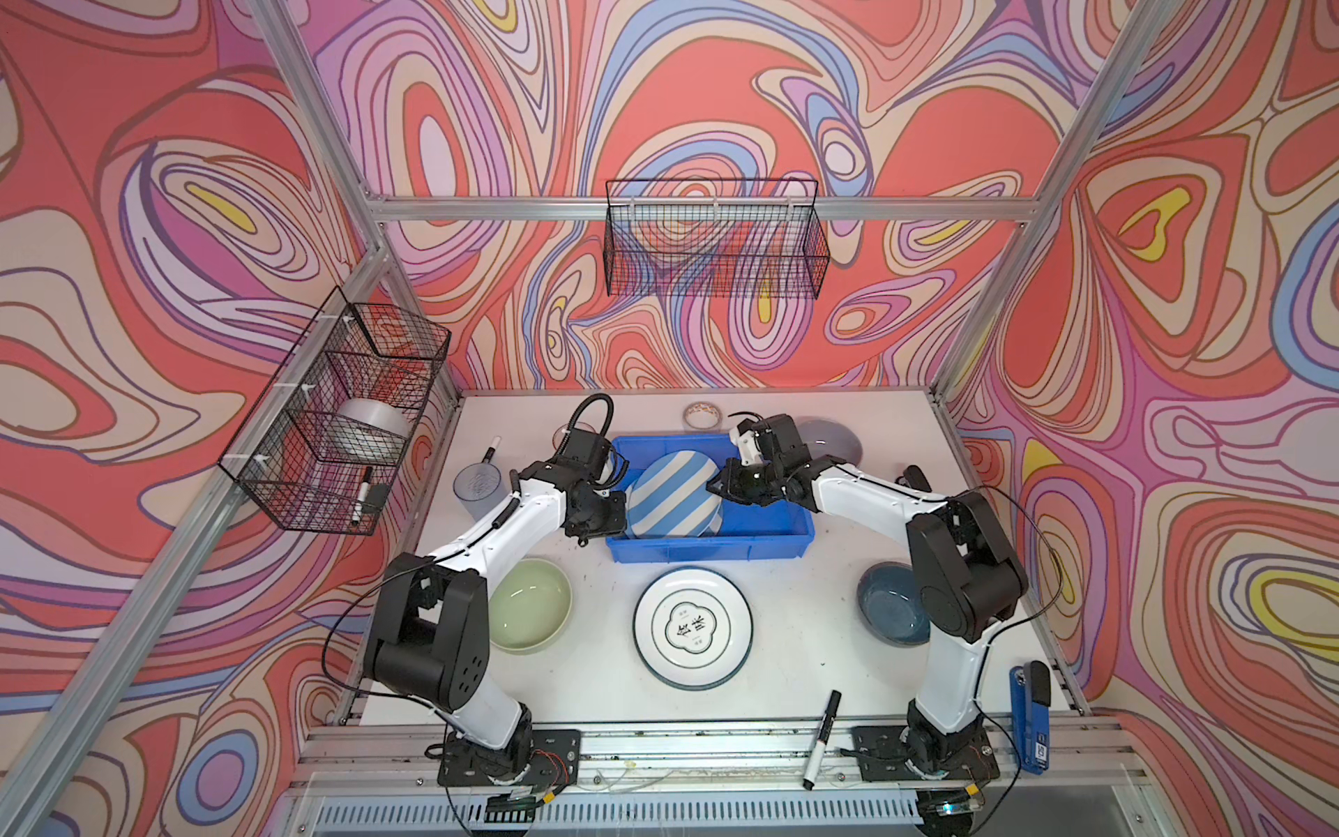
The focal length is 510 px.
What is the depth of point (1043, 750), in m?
0.723
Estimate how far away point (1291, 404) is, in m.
0.561
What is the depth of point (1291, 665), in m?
0.556
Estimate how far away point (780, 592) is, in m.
0.915
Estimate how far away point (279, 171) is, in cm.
73.7
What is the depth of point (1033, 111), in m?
0.838
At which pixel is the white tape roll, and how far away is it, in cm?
(374, 429), 70.4 cm
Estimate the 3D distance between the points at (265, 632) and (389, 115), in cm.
80.0
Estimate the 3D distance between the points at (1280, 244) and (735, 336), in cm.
81.4
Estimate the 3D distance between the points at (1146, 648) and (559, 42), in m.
1.232
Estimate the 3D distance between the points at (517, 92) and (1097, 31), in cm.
88.3
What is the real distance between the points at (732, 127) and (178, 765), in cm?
113.8
